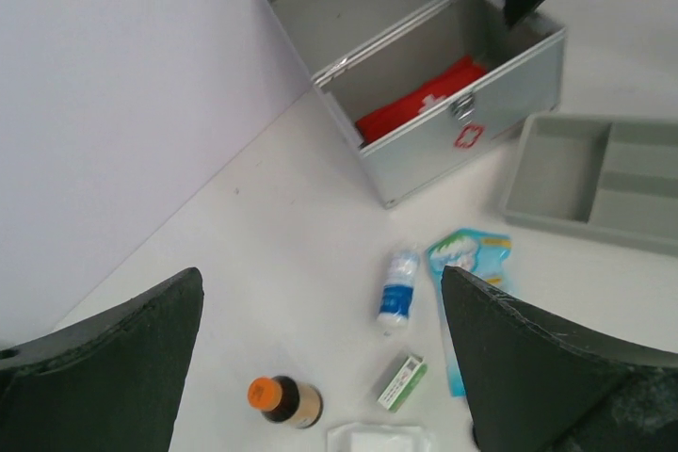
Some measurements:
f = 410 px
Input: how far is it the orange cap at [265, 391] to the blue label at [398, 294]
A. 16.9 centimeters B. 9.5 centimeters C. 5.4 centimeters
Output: A. 16.9 centimeters
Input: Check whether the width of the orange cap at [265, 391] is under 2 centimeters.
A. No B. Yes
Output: A. No
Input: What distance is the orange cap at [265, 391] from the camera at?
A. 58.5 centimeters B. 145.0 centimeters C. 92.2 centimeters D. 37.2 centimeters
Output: D. 37.2 centimeters
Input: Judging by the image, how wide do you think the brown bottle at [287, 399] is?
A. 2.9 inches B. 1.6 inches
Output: B. 1.6 inches
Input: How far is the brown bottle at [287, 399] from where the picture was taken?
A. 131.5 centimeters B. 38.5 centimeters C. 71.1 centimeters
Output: B. 38.5 centimeters
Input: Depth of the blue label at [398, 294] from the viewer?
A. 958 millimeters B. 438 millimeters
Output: B. 438 millimeters
